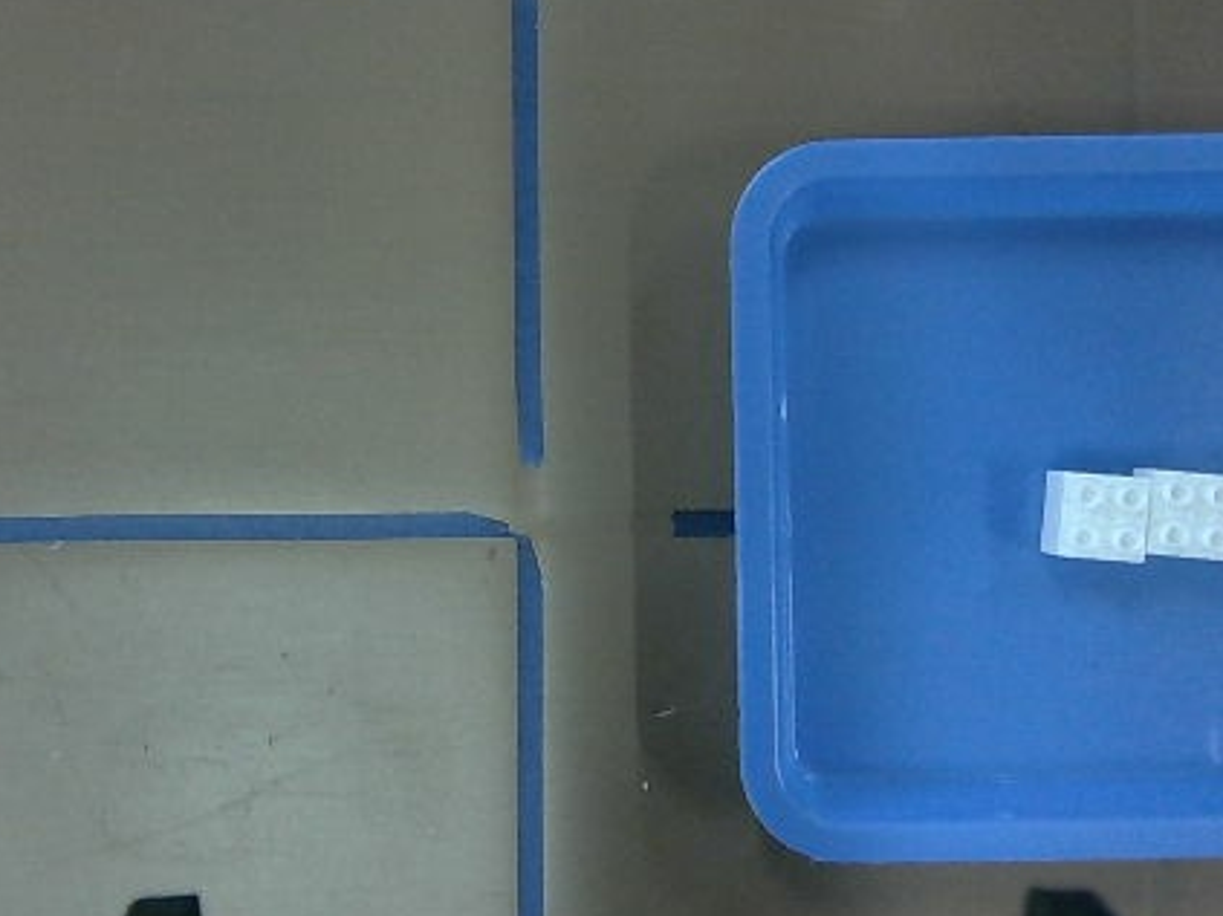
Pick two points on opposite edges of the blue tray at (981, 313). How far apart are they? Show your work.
True size ≈ 26.3 cm
Edges: (1081, 140), (1094, 857)
Apparent size = √((1094 − 1081)² + (857 − 140)²) = 717 px
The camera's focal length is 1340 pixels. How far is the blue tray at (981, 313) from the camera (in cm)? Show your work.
Distance from the camera = focal length × true size ÷ apparent size = 1340 × 26.3 ÷ 717 = 49.2 cm
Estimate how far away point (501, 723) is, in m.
0.526
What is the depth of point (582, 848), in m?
0.525
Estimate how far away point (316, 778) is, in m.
0.528
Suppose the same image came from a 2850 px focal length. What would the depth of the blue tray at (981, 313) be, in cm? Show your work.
Distance from the camera = focal length × true size ÷ apparent size = 2850 × 26.3 ÷ 717 = 104.5 cm
